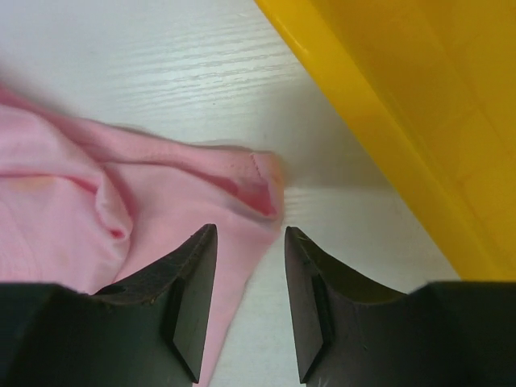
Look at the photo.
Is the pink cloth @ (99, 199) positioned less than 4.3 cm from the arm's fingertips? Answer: nope
